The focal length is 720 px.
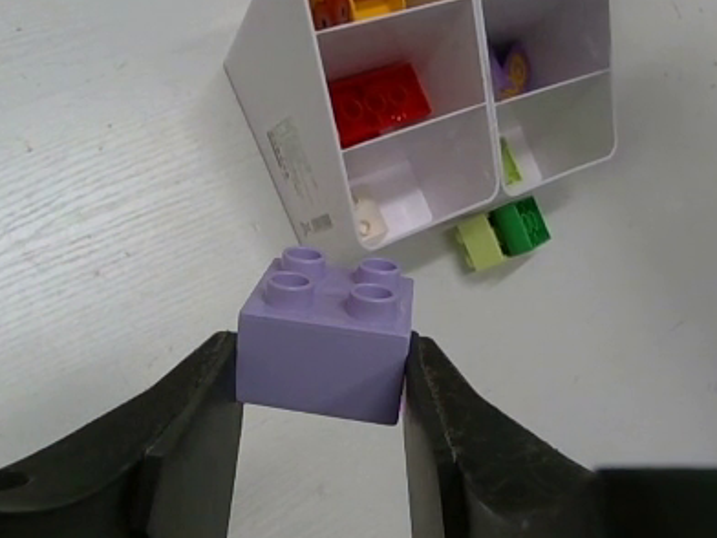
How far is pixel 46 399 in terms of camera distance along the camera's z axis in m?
0.35

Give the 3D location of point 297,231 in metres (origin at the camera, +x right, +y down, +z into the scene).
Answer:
(-0.036, -0.022, 0.418)

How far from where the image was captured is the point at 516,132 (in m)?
0.50

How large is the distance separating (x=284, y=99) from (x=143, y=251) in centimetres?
11.1

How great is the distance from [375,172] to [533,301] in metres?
0.14

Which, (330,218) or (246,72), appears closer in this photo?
(330,218)

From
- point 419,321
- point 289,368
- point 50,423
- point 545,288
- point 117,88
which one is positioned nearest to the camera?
point 289,368

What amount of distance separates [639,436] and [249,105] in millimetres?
342

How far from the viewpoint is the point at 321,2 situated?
0.37m

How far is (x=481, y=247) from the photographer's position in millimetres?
441

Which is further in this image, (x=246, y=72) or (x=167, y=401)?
(x=246, y=72)

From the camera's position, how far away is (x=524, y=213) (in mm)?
441

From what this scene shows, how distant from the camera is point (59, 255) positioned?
367 mm

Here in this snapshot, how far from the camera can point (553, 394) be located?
1.553 feet

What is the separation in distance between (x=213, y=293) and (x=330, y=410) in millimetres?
269

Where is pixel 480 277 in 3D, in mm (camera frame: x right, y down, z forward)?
(79, 5, 468)

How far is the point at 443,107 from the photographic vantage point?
0.41 meters

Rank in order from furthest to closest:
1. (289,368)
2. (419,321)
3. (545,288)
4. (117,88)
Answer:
(545,288) > (419,321) > (117,88) > (289,368)

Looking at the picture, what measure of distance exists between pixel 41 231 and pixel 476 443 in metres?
0.33

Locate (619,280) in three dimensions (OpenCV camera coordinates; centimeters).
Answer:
(18.6, 0.9, 51.5)

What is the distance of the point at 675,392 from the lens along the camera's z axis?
517 millimetres

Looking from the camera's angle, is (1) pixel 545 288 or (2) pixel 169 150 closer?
(2) pixel 169 150
